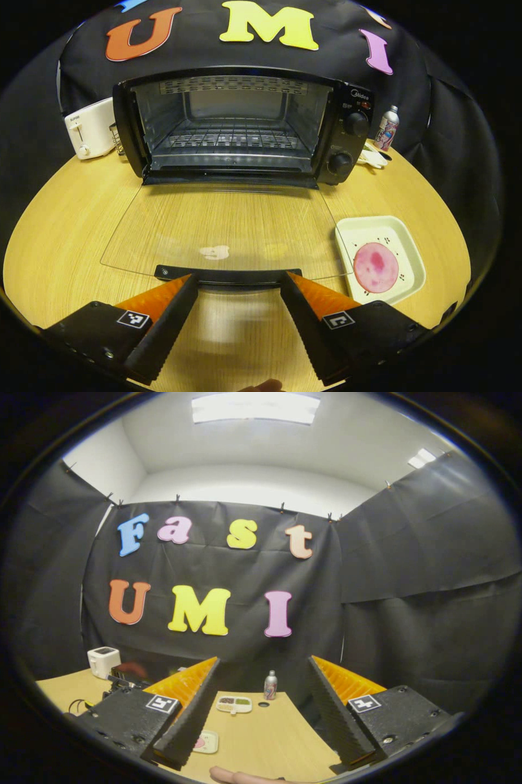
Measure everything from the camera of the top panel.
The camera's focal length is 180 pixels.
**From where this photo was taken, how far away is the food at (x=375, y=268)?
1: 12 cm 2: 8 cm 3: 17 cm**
3

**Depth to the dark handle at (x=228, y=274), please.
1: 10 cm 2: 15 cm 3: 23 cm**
2

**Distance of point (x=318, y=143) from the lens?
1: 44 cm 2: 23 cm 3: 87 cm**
2

